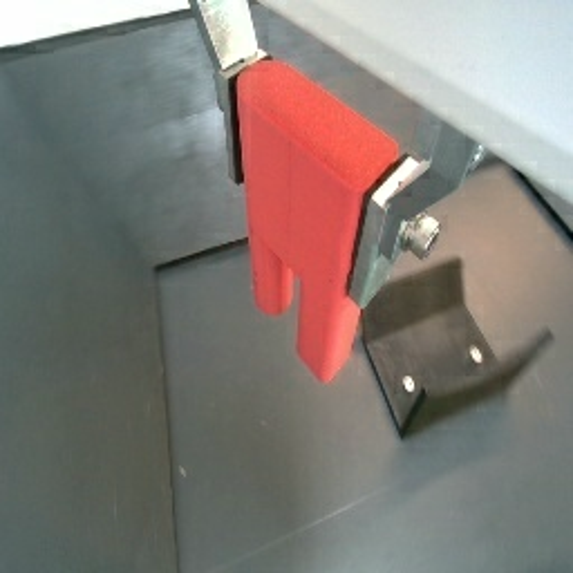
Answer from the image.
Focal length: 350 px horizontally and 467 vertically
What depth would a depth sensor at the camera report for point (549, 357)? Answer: The depth is 14.1 inches.
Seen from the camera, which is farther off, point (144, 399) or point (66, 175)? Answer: I'd go with point (66, 175).
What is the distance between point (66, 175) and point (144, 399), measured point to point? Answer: I get 8.0 inches.
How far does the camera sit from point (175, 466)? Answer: Estimated at 12.5 inches.
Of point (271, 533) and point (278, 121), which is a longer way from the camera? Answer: I think point (271, 533).
